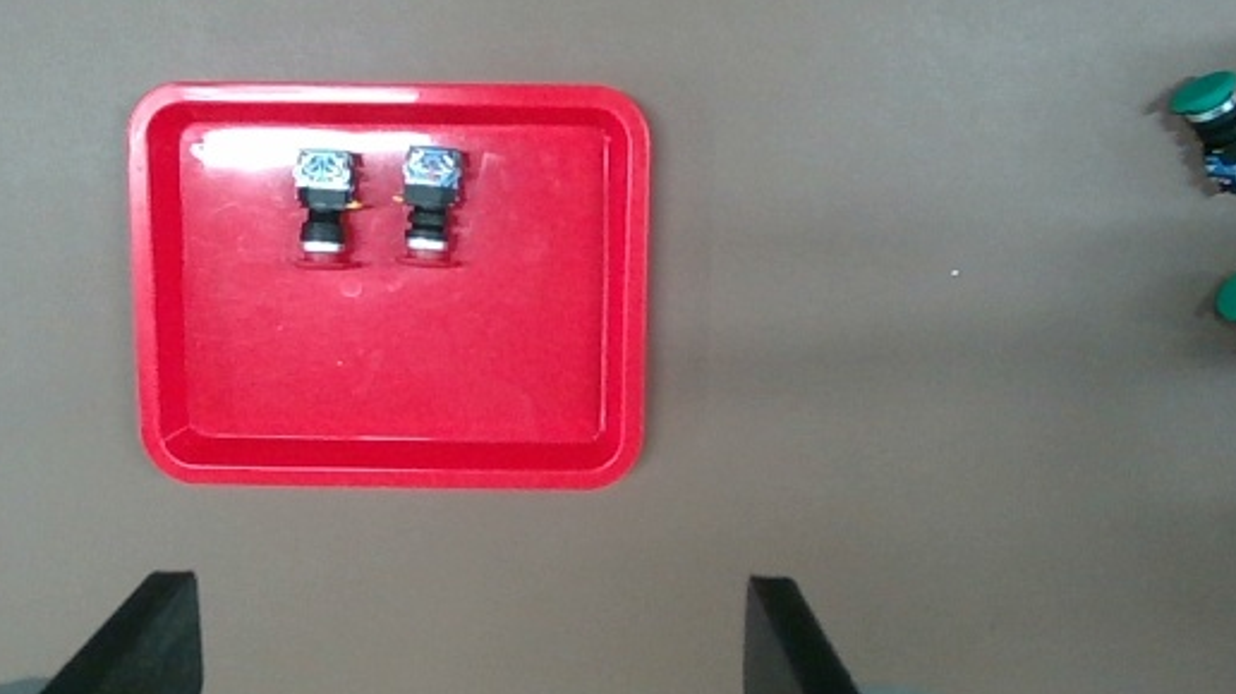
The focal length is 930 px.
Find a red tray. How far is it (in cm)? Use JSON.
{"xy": [480, 369], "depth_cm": 63.6}
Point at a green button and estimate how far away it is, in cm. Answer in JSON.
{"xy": [1208, 92], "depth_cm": 59.4}
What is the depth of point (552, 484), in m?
0.620
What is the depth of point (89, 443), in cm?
64.1
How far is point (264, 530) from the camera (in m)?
0.650
